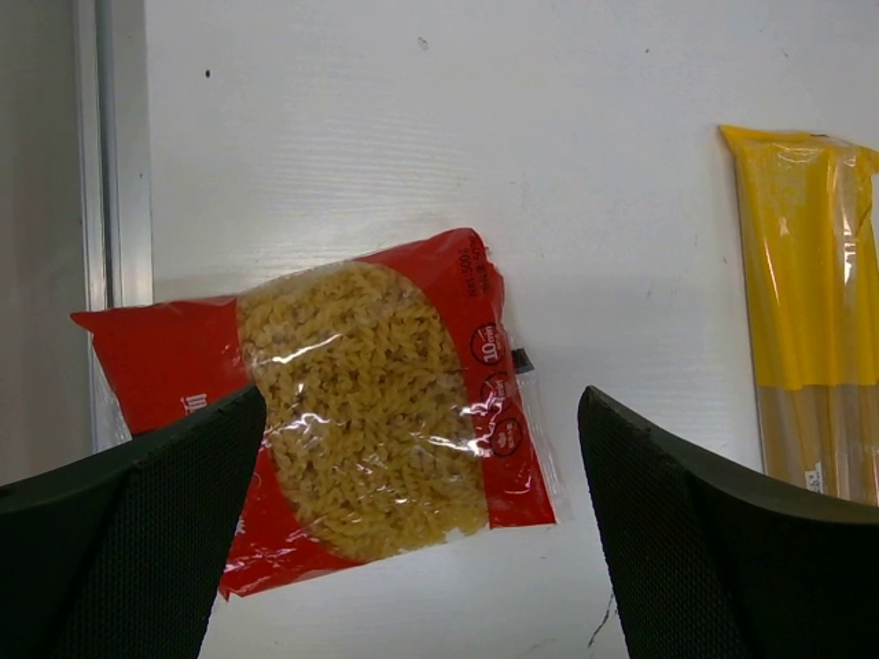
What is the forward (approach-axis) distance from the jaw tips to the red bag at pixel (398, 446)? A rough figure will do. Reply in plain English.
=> Looking down the gripper's axis, the fingertips are behind the red bag at pixel (398, 446) by 2 inches.
